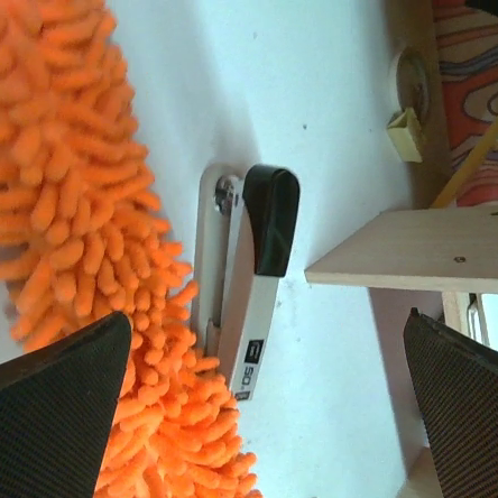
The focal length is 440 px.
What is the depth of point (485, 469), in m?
0.094
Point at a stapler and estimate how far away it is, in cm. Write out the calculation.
Pixel: (247, 213)
Edges: (233, 392), (251, 168)
Size in the image = sqrt((251 - 233)^2 + (392 - 168)^2) = 225 px
Actual size: about 13.3 cm
Distance = focal length * actual size / size in the image = 440 * 13.3 / 225 = 26.0 cm
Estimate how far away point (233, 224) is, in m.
0.267
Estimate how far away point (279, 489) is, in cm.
35.1
